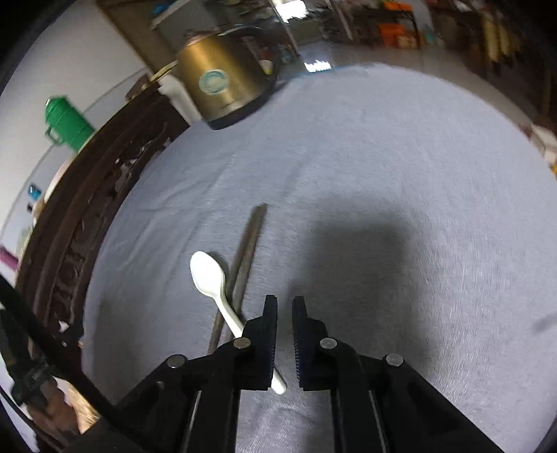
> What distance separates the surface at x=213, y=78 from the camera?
0.264 m
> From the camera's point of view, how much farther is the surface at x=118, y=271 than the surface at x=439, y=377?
0.173 m
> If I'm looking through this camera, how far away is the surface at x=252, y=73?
0.276 m
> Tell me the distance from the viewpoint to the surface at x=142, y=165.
0.521 m
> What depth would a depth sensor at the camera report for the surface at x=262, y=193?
0.188 m
